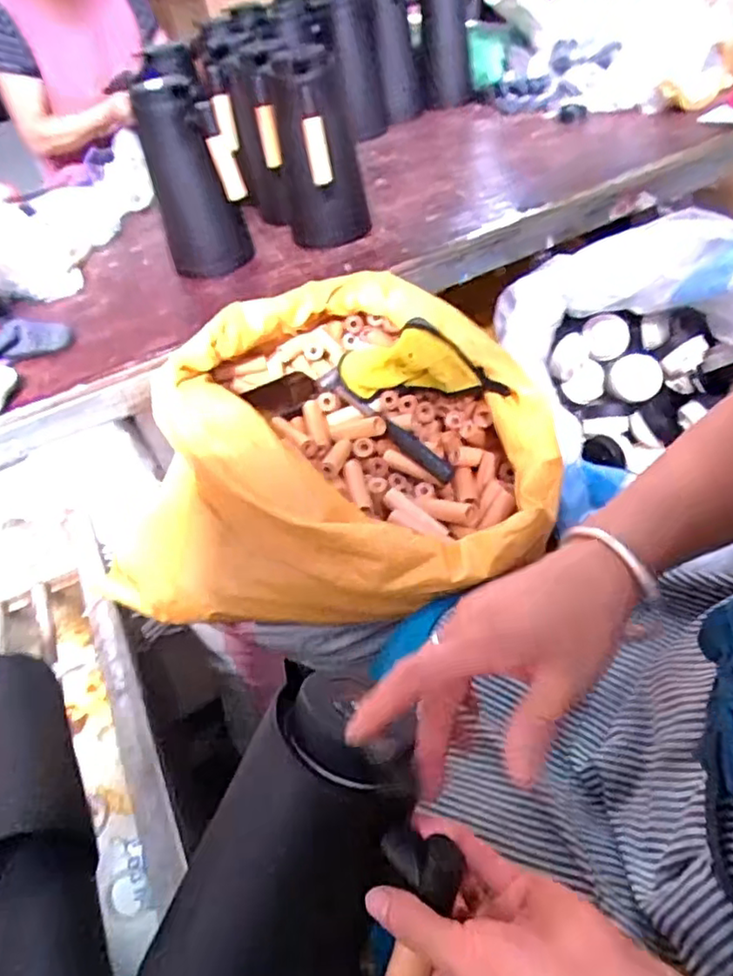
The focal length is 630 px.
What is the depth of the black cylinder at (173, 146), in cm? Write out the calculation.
Edges: (144, 50), (227, 275)
True size ≈ 34.2 cm
Apparent size = √((227 − 144)² + (275 − 50)²) = 240 px
Distance = focal length × true size / apparent size = 630 × 34.2 / 240 = 89.8 cm
